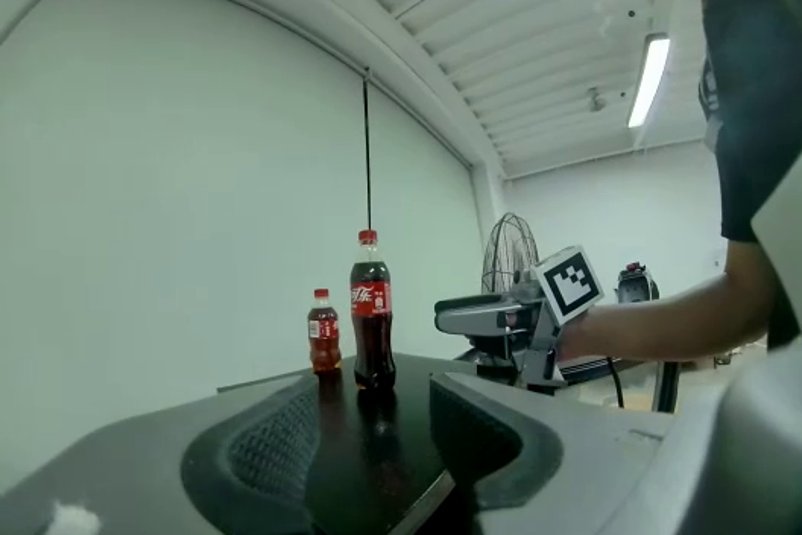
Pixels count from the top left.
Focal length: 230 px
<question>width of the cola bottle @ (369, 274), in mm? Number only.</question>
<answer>55</answer>
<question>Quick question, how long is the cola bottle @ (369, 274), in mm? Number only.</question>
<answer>234</answer>
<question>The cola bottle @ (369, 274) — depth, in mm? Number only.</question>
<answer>320</answer>
